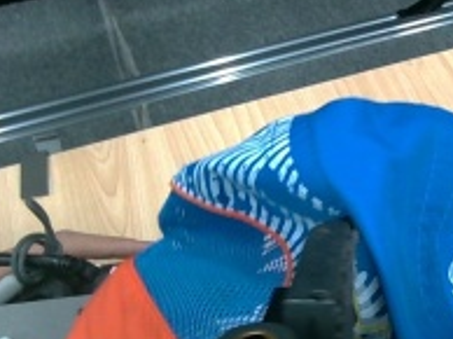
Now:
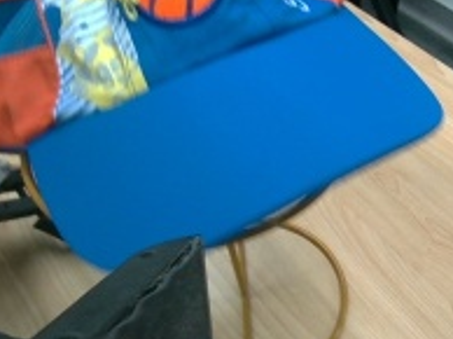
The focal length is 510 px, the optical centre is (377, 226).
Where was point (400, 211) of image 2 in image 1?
out of view
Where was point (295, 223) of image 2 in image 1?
out of view
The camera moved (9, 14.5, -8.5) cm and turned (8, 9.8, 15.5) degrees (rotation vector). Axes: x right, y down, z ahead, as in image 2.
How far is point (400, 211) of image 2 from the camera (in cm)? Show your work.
Match in image 1: out of view, so can't triangulate
Depth: about 45.4 cm
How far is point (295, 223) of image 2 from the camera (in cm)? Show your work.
Match in image 1: out of view, so can't triangulate
Depth: about 43.7 cm
